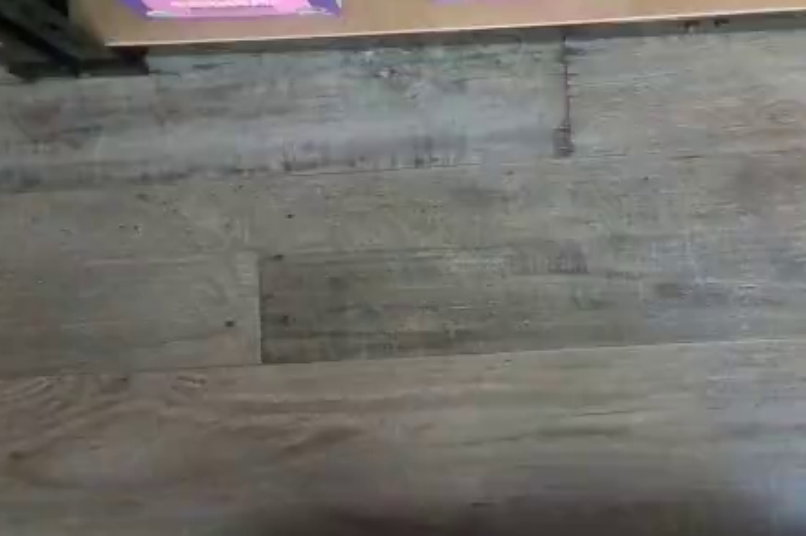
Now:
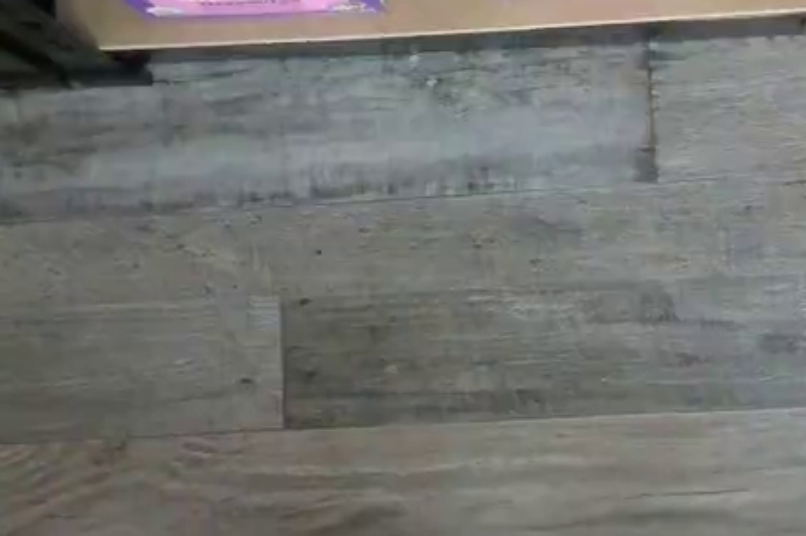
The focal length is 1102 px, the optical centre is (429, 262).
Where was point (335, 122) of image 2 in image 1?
[303, 106]
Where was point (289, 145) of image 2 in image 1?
[265, 127]
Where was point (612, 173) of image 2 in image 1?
[534, 150]
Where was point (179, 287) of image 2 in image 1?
[173, 245]
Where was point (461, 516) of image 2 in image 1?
[409, 434]
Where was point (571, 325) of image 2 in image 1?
[501, 277]
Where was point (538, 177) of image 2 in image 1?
[473, 153]
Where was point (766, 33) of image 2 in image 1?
[658, 34]
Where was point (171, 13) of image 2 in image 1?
[166, 16]
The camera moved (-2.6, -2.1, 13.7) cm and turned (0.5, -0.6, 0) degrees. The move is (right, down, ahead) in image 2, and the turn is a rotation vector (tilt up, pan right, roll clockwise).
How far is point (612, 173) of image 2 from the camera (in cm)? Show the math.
In image 1: (534, 150)
Lens distortion: small
Without the rotation = (534, 150) rotated by (-0.5, 0.6, 0) degrees = (546, 160)
Shift in x = 546 − 612 = -66 px
Pixels from centre = 546 − 429 = 117 px
Depth = (focal length × move right − pixels from centre × move ahead) ÷ shift = (1102 × (-2.6) − 117 × 13.7) ÷ (-66) = (-2865.2 − 1602.9) ÷ (-66) = -4468.1 ÷ (-66) = 67.7 cm
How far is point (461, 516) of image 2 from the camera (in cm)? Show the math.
In image 1: (409, 434)
Lens distortion: small
Without the rotation = (409, 434) rotated by (-0.5, 0.6, 0) degrees = (421, 444)
Shift in y = 444 − 516 = -72 px
Pixels from centre = 444 − 262 = 182 px
Depth = (focal length × move down − pixels from centre × move ahead) ÷ shift = (1102 × (-2.1) − 182 × 13.7) ÷ (-72) = (-2314.2 − 2493.4) ÷ (-72) = -4807.6 ÷ (-72) = 66.8 cm
